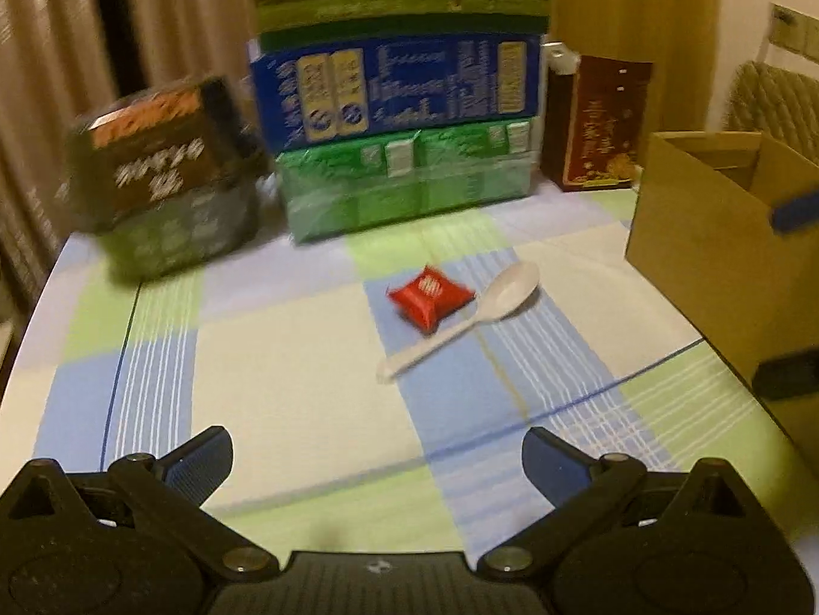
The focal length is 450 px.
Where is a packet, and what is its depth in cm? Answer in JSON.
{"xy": [430, 299], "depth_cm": 33.2}
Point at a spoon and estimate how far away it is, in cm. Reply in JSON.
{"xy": [509, 291], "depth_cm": 34.4}
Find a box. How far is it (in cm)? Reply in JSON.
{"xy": [711, 240], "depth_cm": 26.7}
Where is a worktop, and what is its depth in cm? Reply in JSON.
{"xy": [278, 360], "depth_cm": 32.9}
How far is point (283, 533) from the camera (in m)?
0.23
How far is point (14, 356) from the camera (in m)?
0.94
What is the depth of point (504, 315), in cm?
33.5
